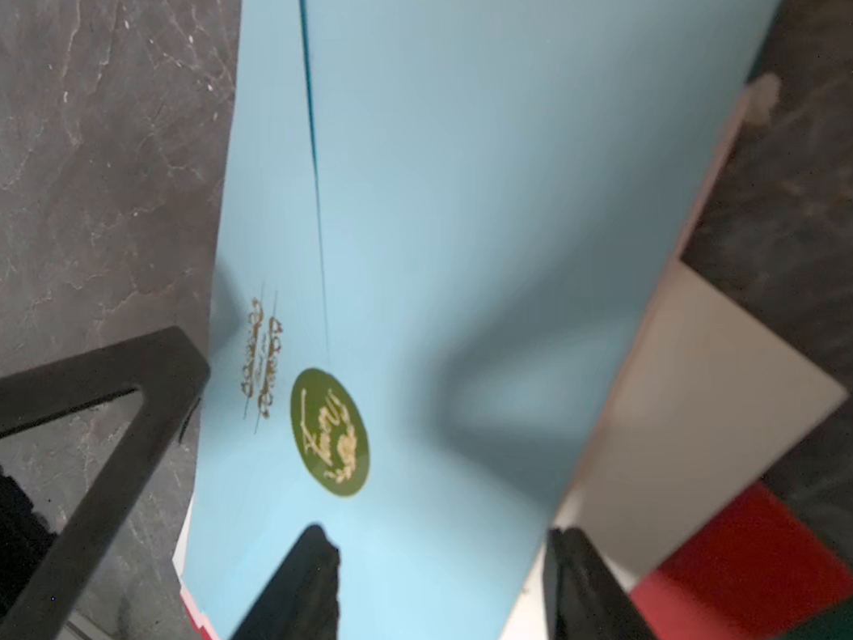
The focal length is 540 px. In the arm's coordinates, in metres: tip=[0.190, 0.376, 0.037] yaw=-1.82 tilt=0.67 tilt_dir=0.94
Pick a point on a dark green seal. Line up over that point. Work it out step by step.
Dark green seal: pixel (323, 412)
Spot straight below the gripper: (521, 476)
Gap right in the picture ≈ -0.060 m
Gap up in the picture ≈ -0.006 m, after correcting for the viewing angle (in raw pixels, the point is above the landing spot)
Picture right, in the arm's axes = (cos(yaw), sin(yaw)) = (cos(-1.82), sin(-1.82)) = (-0.247, -0.969)
Picture up, in the arm's axes = (-sin(yaw), cos(yaw)) = (0.969, -0.247)
Move = gap right × picture right + gap up × picture up = -0.060 × (-0.247, -0.969) + (-0.006) × (0.969, -0.247) = (0.009, 0.060) m
Goal = tip + move = (0.190, 0.376) + (0.009, 0.060) = (0.199, 0.436) m
Length of the move = √(0.009² + 0.060²) = 0.061 m
Lined up already (within 0.02 m)? 0.061 ≥ 0.02, so no
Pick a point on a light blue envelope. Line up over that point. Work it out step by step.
Light blue envelope: pixel (496, 65)
Spot straight below the gripper: (521, 476)
Gap right in the picture ≈ -0.006 m
Gap up in the picture ≈ 0.078 m
Picture right, in the arm's axes = (cos(yaw), sin(yaw)) = (cos(-1.82), sin(-1.82)) = (-0.247, -0.969)
Picture up, in the arm's axes = (-sin(yaw), cos(yaw)) = (0.969, -0.247)
Move = gap right × picture right + gap up × picture up = -0.006 × (-0.247, -0.969) + 0.078 × (0.969, -0.247) = (0.077, -0.013) m
Goal = tip + move = (0.190, 0.376) + (0.077, -0.013) = (0.267, 0.363) m
Length of the move = √(0.077² + (-0.013)²) = 0.078 m
Lined up already (within 0.02 m)? 0.078 ≥ 0.02, so no
